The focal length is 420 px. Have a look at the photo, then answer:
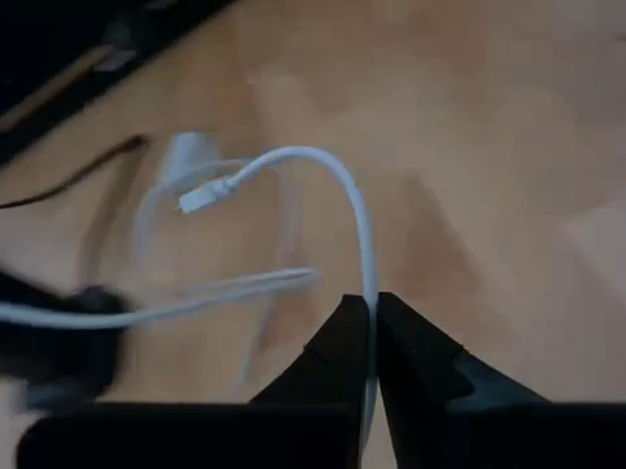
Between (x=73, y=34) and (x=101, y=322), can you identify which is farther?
(x=73, y=34)

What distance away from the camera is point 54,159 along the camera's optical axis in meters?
0.547

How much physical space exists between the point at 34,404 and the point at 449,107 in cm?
33.8

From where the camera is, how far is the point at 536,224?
0.207 m

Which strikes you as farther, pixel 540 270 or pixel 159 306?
pixel 159 306

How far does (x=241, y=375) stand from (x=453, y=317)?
12.4 cm

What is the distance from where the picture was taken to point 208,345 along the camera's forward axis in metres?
0.268

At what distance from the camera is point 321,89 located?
0.351 metres

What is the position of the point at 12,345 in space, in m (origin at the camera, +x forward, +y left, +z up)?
(0.253, 0.178, -0.066)

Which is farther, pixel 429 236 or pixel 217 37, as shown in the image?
pixel 217 37

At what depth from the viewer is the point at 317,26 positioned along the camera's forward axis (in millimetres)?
407

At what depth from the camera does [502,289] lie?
198 mm

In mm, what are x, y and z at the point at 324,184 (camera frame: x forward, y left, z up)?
(292, -8, 35)

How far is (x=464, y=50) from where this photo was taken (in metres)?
0.293

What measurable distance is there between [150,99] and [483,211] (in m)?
0.420

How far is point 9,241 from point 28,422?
0.253 m

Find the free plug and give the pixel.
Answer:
[200, 197]

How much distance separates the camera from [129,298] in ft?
1.078
